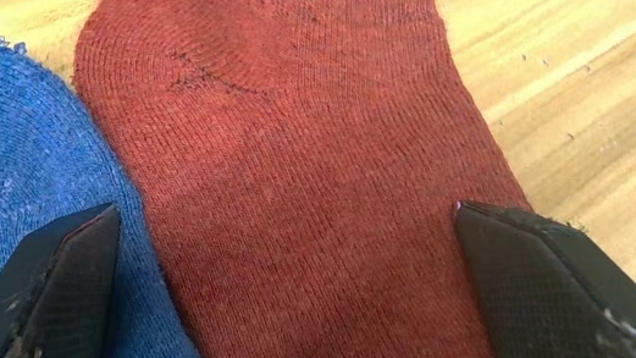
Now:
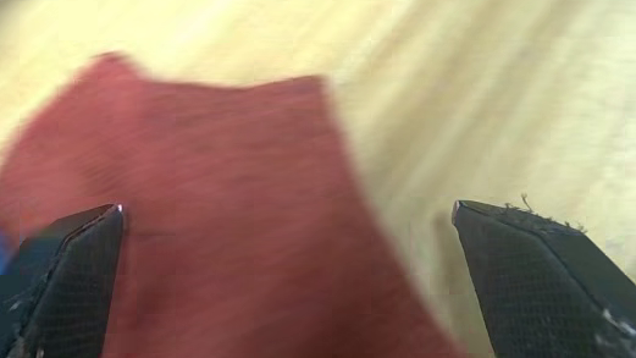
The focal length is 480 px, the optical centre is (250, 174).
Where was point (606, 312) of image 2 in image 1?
on the gripper
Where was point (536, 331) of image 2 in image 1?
on the gripper
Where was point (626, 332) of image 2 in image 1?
on the gripper
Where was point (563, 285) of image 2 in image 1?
on the gripper
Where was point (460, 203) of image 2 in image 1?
on the gripper
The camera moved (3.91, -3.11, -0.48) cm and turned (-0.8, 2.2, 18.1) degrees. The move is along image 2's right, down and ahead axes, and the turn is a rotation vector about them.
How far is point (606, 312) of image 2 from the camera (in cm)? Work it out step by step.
Match in image 1: it moves with the camera, so can't triangulate
Depth ≈ 5.9 cm
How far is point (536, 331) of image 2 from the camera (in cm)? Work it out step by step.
Match in image 1: it moves with the camera, so can't triangulate
Depth ≈ 7.3 cm
